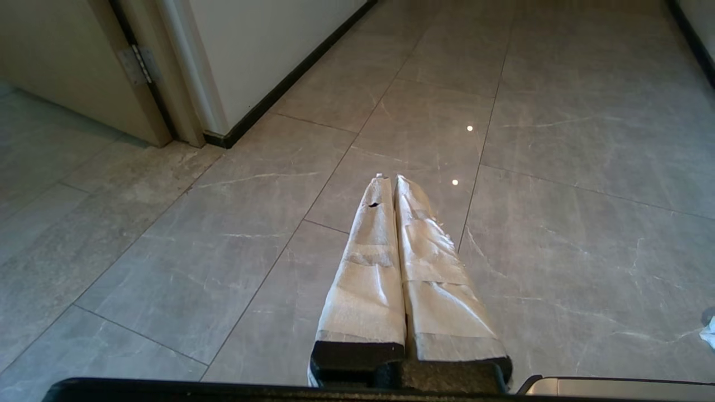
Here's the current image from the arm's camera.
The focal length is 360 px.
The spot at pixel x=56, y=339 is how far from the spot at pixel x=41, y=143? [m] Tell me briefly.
The distance is about 0.783 meters.
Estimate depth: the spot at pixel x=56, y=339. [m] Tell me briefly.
Depth: 0.752 meters.
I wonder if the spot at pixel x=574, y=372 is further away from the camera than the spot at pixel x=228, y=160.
no
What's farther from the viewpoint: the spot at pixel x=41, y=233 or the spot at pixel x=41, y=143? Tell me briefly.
I'd go with the spot at pixel x=41, y=143.
